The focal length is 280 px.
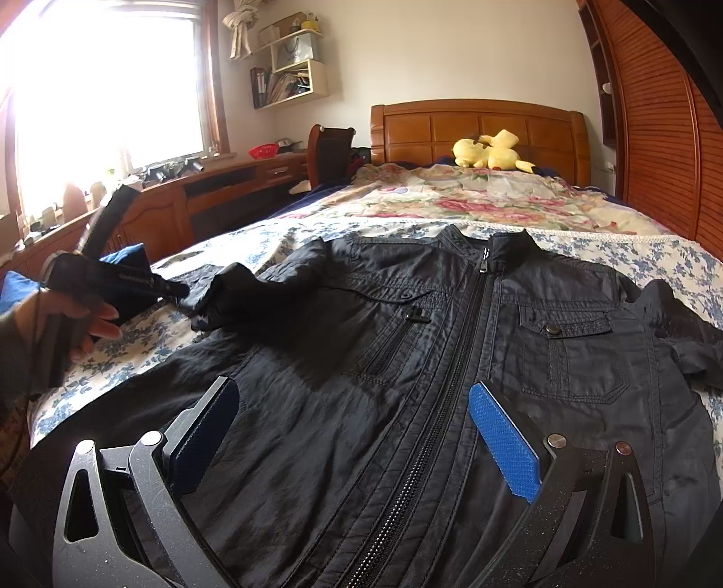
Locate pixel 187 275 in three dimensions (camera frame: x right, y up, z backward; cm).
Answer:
(-34.8, 5.2, -50.4)

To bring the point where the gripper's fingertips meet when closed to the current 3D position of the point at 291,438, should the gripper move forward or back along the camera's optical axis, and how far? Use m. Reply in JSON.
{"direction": "forward", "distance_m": 0.036}

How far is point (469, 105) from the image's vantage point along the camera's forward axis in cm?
132.5

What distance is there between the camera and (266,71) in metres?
1.536

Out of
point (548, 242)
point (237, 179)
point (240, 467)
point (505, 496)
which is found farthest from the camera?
point (237, 179)

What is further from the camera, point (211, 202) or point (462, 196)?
point (211, 202)

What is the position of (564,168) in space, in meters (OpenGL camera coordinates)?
(1.268, 0.798, -1.182)

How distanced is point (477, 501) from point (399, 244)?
1.299ft

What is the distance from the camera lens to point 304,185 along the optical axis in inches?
63.64

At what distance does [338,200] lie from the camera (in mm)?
1011

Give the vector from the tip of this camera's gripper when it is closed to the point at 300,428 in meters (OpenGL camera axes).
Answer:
(-0.038, -0.051, -0.044)

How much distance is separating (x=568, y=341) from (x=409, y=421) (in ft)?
0.591

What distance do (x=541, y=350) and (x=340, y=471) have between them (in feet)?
0.654

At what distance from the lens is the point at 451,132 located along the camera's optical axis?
1.435 m

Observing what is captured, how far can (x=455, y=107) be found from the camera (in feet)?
4.491

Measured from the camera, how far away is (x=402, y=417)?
0.173 metres

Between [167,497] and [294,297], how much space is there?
289mm

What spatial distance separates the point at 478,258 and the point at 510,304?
130mm

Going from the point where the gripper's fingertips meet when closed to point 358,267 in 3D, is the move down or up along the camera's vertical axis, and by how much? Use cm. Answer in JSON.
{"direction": "up", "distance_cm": 8.3}

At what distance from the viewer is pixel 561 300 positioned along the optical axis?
0.879 feet

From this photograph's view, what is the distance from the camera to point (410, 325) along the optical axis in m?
0.279

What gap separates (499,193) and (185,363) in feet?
4.125

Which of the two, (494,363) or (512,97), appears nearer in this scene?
(494,363)

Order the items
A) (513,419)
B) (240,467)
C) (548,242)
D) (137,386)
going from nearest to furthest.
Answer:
(513,419) → (240,467) → (137,386) → (548,242)

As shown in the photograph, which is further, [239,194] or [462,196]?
[239,194]

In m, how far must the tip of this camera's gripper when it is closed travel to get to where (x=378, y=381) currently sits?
0.088

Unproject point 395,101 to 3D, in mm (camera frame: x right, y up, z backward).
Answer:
(281, 1370, -1552)
